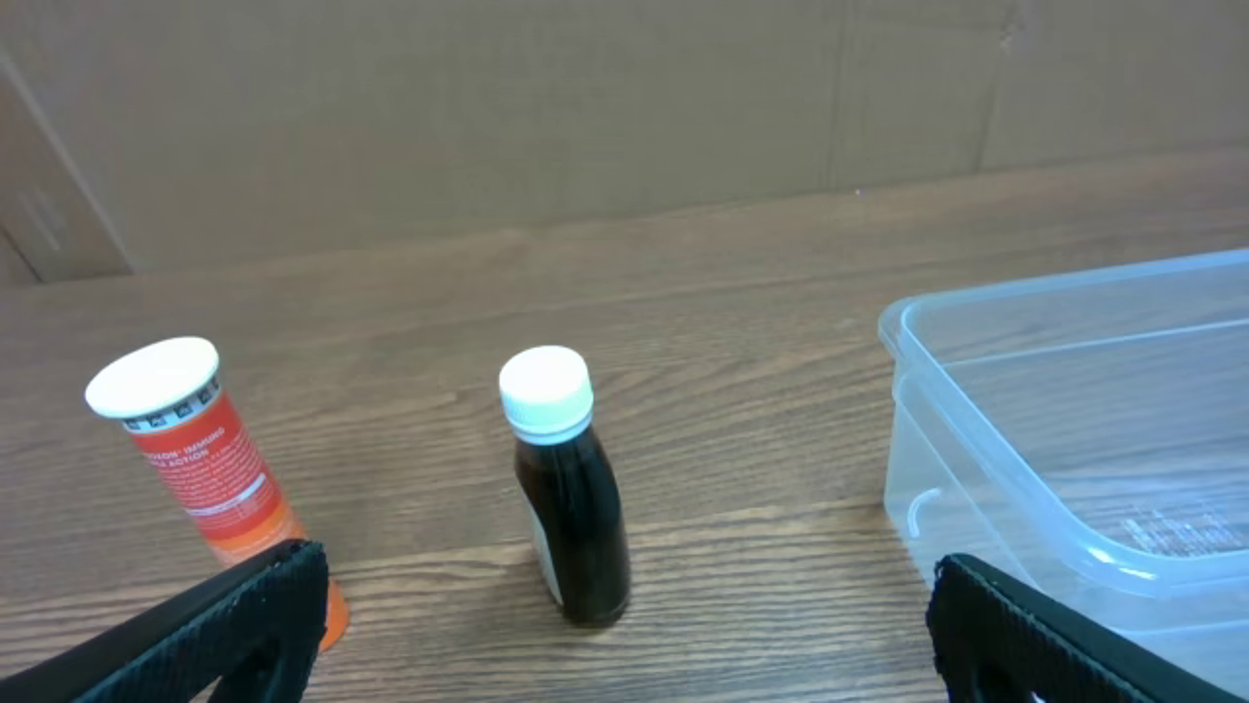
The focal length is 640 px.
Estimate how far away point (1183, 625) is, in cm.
15.4
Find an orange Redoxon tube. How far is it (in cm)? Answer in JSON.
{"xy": [153, 391], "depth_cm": 18.0}
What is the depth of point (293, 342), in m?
0.46
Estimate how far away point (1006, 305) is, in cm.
24.1
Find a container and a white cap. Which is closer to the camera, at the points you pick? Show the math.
Container: pixel (1068, 452), depth ≈ 29.0 cm
White cap: pixel (543, 377), depth ≈ 20.5 cm
Compare the depths: 20.5 < 29.0
Closer to the camera: white cap
